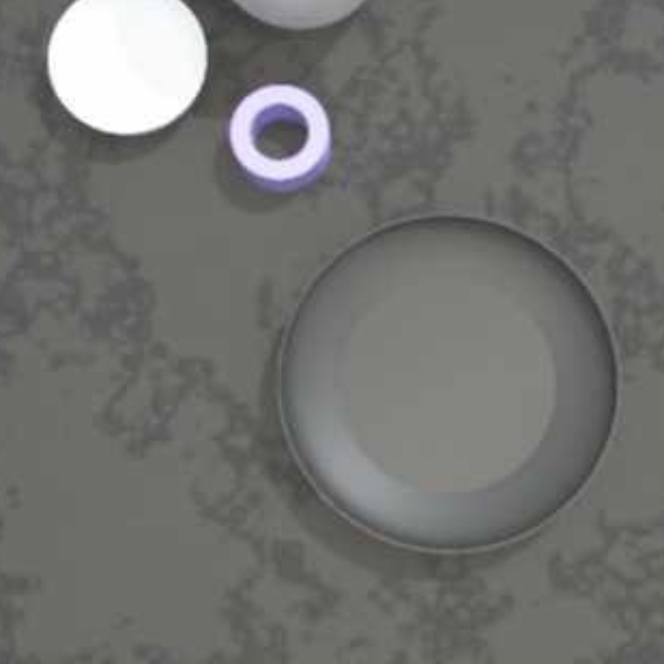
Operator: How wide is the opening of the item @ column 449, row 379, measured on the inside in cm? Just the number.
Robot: 17
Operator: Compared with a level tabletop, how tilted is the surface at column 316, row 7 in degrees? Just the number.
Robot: 81
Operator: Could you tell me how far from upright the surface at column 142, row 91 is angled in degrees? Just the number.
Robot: 90
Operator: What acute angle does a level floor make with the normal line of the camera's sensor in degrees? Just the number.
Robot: 79
